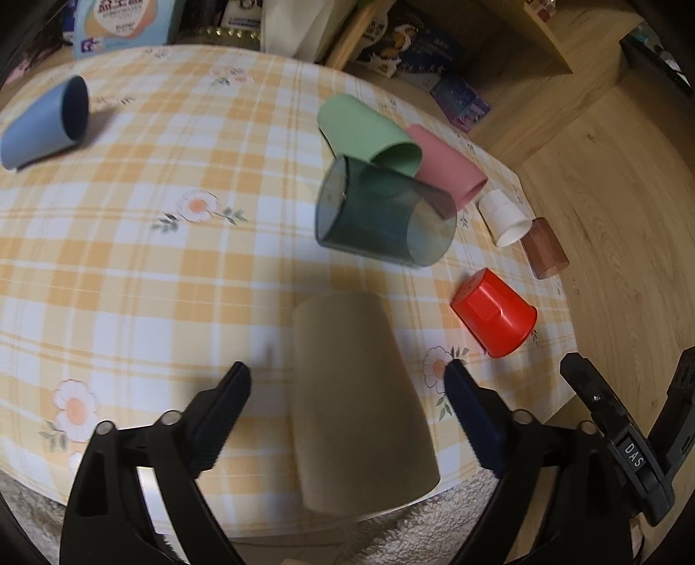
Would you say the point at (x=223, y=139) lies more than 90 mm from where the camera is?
yep
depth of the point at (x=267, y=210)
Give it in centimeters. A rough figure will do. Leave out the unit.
19
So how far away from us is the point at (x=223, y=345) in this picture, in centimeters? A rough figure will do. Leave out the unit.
14
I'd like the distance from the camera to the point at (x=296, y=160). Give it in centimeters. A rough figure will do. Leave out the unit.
23
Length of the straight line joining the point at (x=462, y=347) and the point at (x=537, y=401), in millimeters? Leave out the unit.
175
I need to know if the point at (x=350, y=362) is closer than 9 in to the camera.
yep
